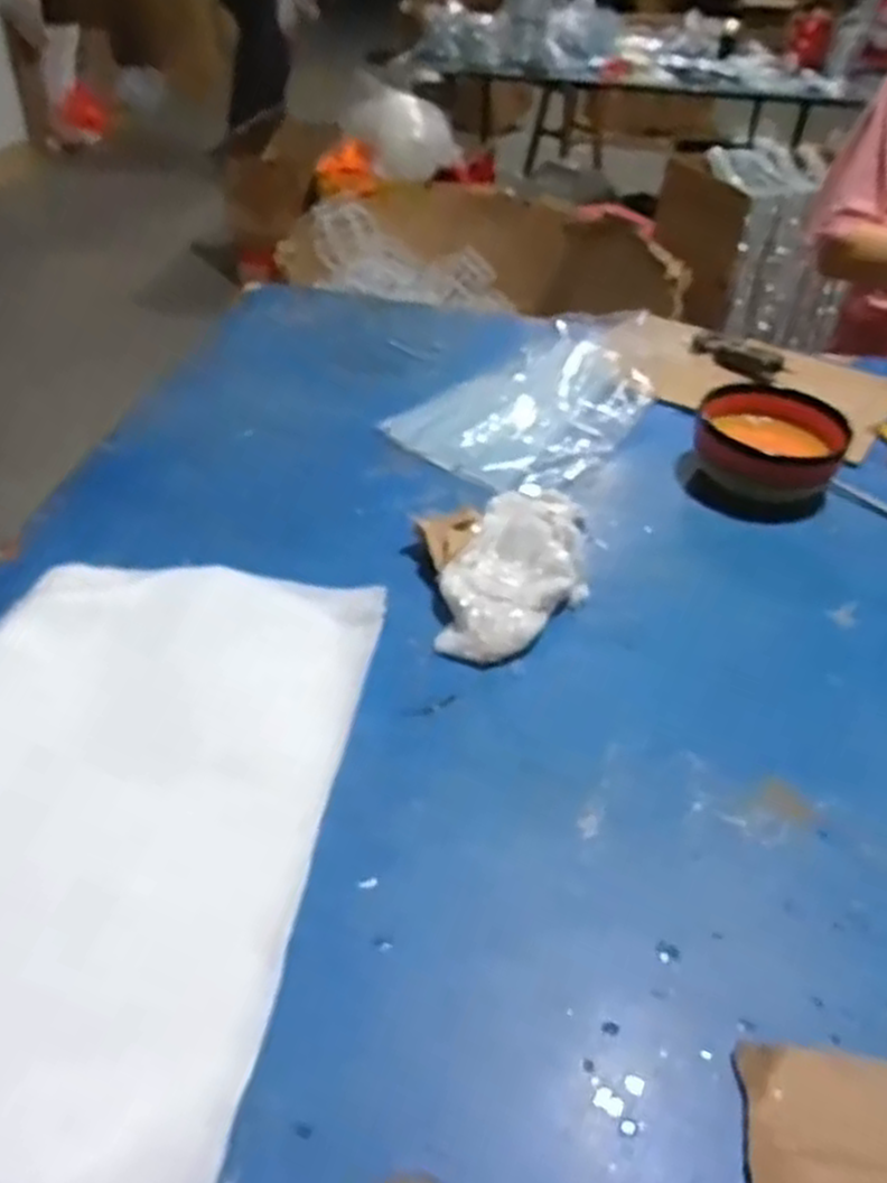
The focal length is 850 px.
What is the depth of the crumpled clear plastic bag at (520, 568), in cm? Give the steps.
Endpoints: (507, 492), (506, 661)
Actual span: about 14.6 cm
Span in the image = sqrt((507 - 506)^2 + (661 - 492)^2) = 169 px
Distance from the camera = focal length * actual span / span in the image = 850 * 14.6 / 169 = 73.4 cm
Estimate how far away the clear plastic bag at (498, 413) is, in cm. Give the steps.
Endpoints: (412, 452), (647, 316)
Actual span: about 30.5 cm
Span in the image = sqrt((647 - 412)^2 + (452 - 316)^2) = 272 px
Distance from the camera = focal length * actual span / span in the image = 850 * 30.5 / 272 = 95.3 cm
